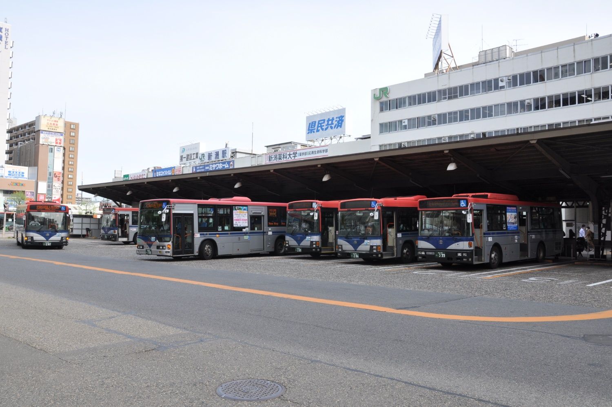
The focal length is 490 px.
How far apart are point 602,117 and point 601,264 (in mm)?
26562

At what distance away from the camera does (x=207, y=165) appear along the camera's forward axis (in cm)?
7456

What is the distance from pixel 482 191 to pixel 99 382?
2923cm

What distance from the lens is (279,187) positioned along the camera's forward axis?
3681 centimetres

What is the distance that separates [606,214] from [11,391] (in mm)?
26210

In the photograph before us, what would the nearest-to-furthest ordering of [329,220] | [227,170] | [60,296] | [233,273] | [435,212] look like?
1. [60,296]
2. [233,273]
3. [435,212]
4. [329,220]
5. [227,170]

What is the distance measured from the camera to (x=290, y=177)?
1257 inches

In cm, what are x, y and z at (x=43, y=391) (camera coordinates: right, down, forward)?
(-251, 180, 472)

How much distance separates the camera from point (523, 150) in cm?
2195

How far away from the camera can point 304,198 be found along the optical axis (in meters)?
39.9

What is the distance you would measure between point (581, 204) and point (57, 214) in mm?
38609

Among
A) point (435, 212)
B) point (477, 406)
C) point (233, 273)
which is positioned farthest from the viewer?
point (435, 212)

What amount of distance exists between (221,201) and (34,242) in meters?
13.8

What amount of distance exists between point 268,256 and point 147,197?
27085 millimetres

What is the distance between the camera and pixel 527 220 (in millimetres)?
22406

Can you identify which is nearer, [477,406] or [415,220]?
[477,406]

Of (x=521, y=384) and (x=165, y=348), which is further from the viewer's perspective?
(x=165, y=348)

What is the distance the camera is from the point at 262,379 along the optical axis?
16.7 feet

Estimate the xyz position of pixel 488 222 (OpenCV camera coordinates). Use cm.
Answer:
(730, 76, 1970)

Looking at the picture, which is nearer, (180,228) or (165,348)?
(165,348)

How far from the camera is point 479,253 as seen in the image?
754 inches

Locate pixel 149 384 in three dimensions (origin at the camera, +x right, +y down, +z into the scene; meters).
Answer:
(-1.57, 1.81, 4.94)

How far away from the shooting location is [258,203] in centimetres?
2661
